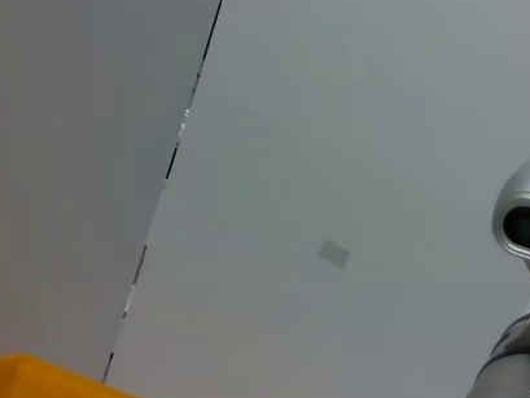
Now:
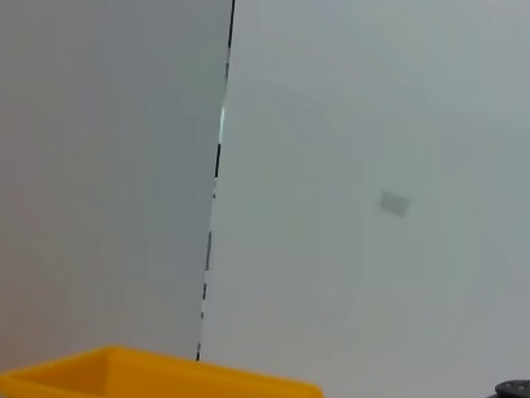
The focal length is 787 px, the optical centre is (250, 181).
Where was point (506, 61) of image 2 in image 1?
[469, 137]
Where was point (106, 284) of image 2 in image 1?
[30, 285]
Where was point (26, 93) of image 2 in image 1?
out of view
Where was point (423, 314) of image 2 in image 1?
[341, 369]
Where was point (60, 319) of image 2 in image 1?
out of view
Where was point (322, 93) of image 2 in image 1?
[285, 130]
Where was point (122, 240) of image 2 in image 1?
[55, 242]
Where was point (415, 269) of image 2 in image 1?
[343, 322]
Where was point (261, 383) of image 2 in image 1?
out of view
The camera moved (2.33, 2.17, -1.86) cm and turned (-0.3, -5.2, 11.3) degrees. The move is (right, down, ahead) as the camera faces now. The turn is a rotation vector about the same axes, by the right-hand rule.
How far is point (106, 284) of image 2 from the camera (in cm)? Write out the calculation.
In image 1: (30, 285)
Lens distortion: small
With the camera's turn undone = (30, 285) rotated by (0.3, 5.2, -11.3) degrees = (129, 312)
Shift in y = 312 - 284 = 28 px
Pixels from centre = 312 - 181 = 131 px
Depth = (focal length * move down - pixels from centre * move ahead) / shift = (787 * 2.17 - 131 * (-1.86)) / 28 = (1707.79 - (-243.66)) / 28 = 1951.45 / 28 = 69.7 cm
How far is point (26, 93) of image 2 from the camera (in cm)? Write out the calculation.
In image 1: out of view, so can't triangulate
Estimated depth ≈ 60.0 cm
